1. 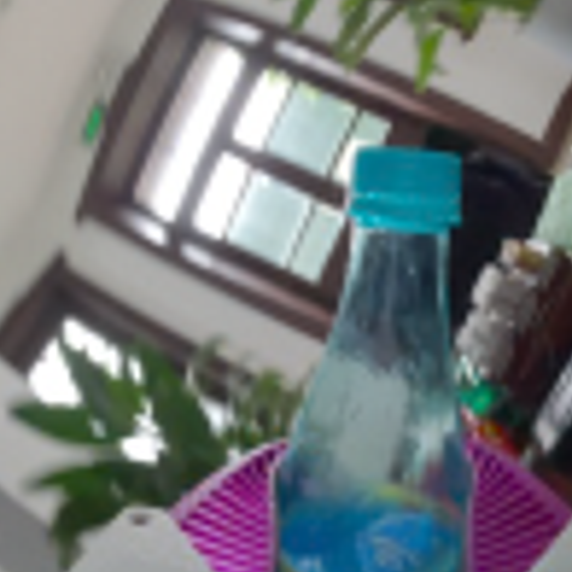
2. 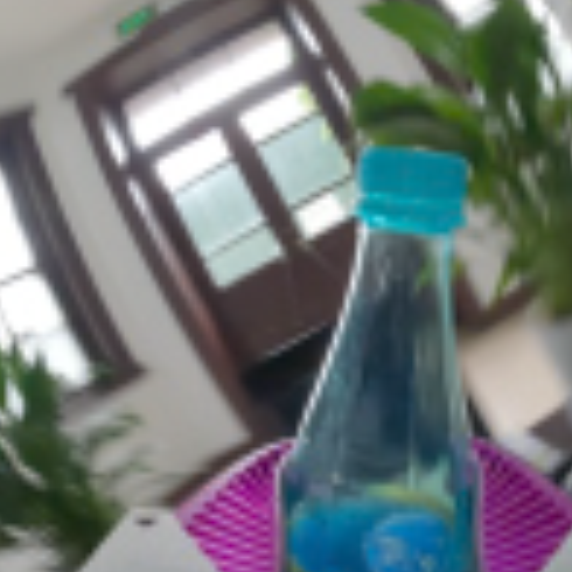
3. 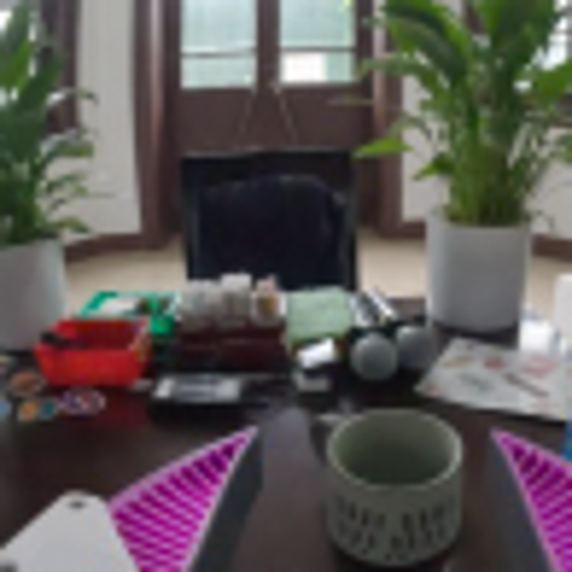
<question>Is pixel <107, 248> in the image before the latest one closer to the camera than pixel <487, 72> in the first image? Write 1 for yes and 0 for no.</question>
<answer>0</answer>
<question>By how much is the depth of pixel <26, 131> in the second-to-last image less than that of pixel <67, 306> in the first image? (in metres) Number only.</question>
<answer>0.70</answer>
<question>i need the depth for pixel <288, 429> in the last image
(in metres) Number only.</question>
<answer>0.58</answer>
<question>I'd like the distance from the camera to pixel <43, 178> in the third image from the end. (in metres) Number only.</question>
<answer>4.41</answer>
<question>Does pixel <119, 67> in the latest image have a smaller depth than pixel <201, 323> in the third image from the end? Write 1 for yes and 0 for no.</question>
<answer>1</answer>
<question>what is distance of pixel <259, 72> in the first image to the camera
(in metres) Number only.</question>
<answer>4.27</answer>
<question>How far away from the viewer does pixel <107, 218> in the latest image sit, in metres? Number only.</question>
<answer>4.52</answer>
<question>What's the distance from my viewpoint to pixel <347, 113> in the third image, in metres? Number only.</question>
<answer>4.37</answer>
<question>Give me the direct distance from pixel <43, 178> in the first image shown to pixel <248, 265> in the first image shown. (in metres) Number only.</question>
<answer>2.17</answer>
